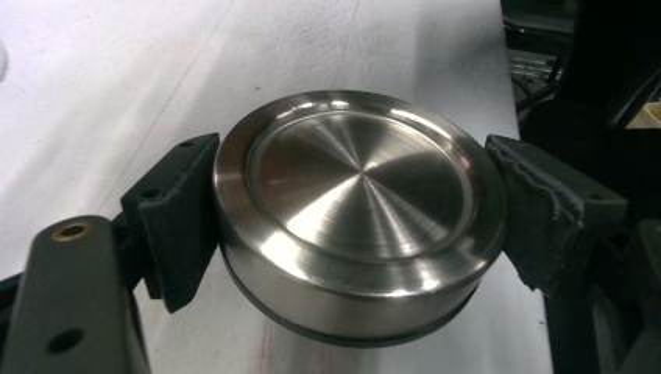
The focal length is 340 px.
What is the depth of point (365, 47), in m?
0.225
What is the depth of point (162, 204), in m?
0.069
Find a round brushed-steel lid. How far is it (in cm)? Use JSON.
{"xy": [360, 200], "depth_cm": 8.1}
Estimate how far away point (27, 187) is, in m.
0.165
